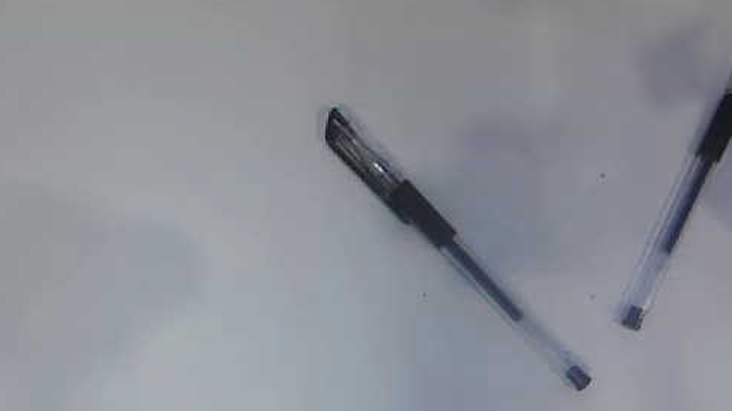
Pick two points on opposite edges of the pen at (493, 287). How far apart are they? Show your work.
True size ≈ 15.1 cm
Edge pixels: (328, 118), (588, 384)
Apparent size = √((588 − 328)² + (384 − 118)²) = 372 px
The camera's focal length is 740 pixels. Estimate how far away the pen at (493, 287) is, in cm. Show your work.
Depth = focal length × true size / apparent size = 740 × 15.1 / 372 = 30.0 cm
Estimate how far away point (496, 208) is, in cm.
31.0
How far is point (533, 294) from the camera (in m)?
0.312
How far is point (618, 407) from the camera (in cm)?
31.7
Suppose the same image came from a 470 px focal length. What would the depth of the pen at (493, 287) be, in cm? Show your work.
Depth = focal length × true size / apparent size = 470 × 15.1 / 372 = 19.1 cm
